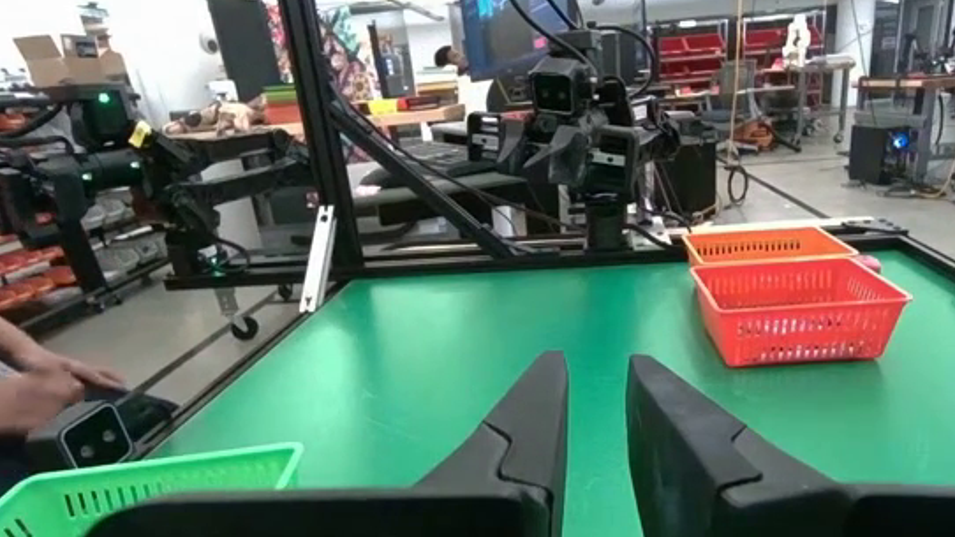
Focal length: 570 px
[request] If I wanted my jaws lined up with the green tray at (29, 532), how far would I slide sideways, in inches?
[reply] 11.4 inches to the left to line up with the green tray at (29, 532).
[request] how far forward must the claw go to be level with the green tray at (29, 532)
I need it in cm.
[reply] About 14.4 centimeters along the axis.
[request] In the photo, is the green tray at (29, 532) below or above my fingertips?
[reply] The green tray at (29, 532) appears below the fingertips in the photo.
